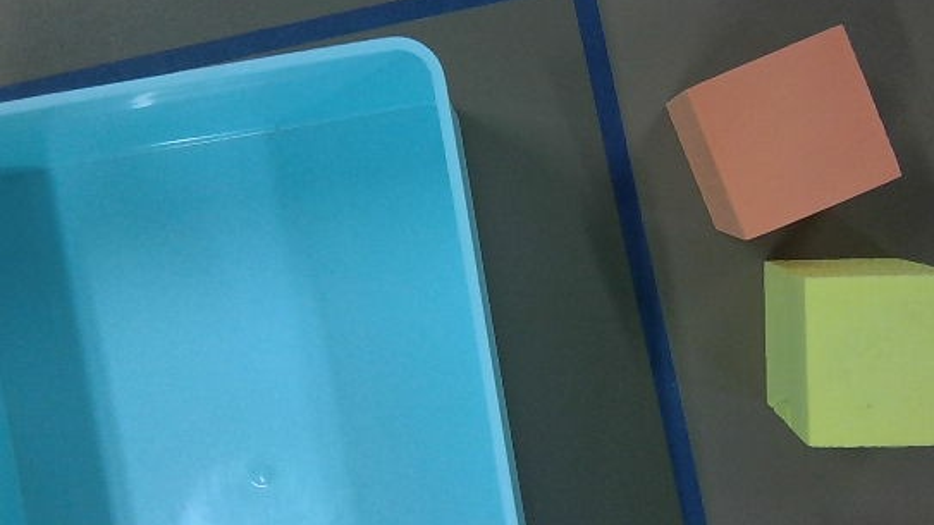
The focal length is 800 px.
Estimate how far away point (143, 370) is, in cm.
36.2
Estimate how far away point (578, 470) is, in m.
0.36
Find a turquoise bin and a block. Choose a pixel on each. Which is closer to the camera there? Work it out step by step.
Turquoise bin: at (253, 403), depth ≈ 36.2 cm
Block: at (781, 135), depth ≈ 29.9 cm
Compare the depths: 29.9 < 36.2
Closer to the camera: block
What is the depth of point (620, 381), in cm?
36.3
